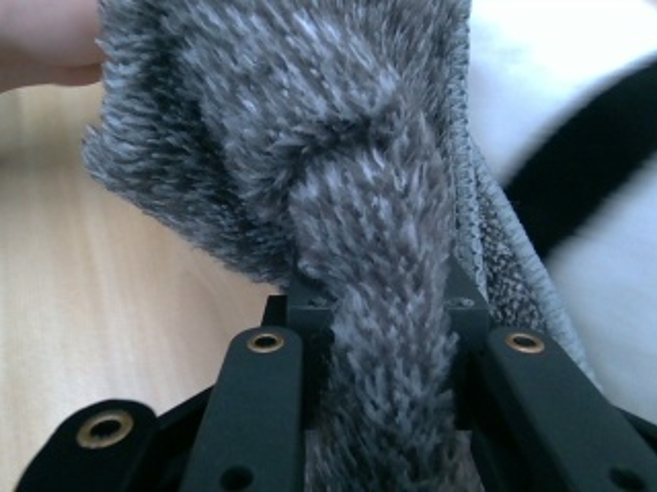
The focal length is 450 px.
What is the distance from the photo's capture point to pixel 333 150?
0.264ft

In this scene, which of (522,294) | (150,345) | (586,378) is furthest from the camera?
(150,345)

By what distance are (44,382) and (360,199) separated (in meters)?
0.221

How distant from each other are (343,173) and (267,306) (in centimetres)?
3.3

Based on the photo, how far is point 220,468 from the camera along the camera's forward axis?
4.9cm

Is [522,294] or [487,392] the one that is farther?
[522,294]

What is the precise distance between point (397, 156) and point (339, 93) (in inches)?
0.59

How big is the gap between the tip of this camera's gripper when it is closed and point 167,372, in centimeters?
14.4

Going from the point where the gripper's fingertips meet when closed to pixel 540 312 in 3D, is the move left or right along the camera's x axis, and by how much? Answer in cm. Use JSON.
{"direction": "right", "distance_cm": 4.3}

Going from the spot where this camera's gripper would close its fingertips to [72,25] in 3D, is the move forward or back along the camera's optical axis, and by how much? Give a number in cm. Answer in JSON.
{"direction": "forward", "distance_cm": 7.3}

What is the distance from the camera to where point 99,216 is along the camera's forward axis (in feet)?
0.885

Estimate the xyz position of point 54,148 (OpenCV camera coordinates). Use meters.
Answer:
(-0.189, -0.067, 0.306)

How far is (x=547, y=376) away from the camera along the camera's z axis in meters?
0.065

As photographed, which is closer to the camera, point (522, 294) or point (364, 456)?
point (364, 456)

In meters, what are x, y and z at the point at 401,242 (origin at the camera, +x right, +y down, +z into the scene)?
(0.013, -0.001, 0.077)

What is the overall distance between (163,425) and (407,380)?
0.038 metres

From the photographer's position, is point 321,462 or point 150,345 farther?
point 150,345

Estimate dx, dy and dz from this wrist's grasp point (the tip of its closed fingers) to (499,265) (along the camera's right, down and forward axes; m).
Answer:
(0.035, -0.003, 0.004)

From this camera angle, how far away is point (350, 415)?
0.075 metres

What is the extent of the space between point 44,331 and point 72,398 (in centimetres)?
4.5

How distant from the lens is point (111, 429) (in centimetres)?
6.0

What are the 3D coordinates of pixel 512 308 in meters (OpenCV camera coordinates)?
(0.047, 0.016, 0.113)

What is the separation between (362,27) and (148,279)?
20.1cm

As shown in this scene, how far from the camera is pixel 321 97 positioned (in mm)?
78

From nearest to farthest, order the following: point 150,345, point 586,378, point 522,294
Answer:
point 586,378, point 522,294, point 150,345

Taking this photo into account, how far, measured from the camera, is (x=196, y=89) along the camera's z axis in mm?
87

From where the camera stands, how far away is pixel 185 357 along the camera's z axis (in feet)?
0.712
